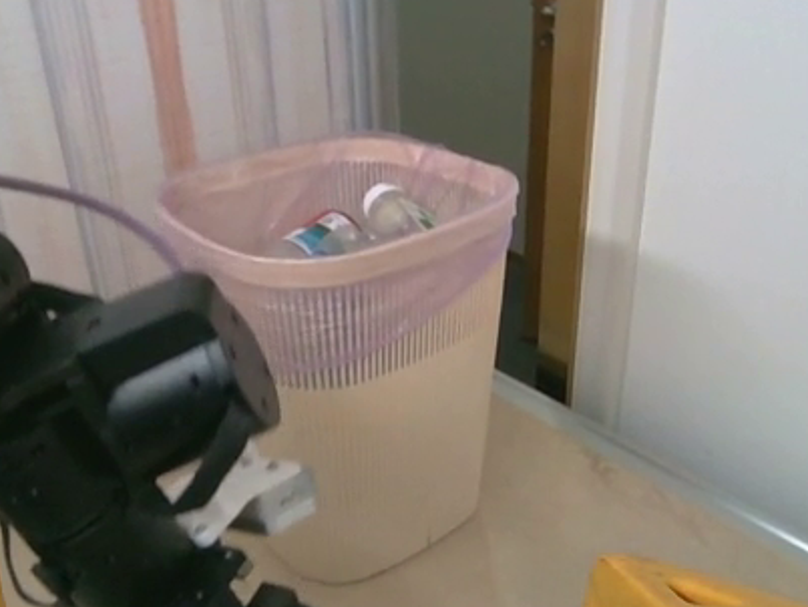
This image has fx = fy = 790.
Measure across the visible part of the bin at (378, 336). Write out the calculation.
Real span ~ 36.5 cm
Edges: (318, 144), (451, 530)
Span in pixels = sqrt((451 - 318)**2 + (530 - 144)**2) = 408 px
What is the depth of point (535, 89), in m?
2.145
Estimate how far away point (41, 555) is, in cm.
32.6
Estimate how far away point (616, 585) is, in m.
0.085
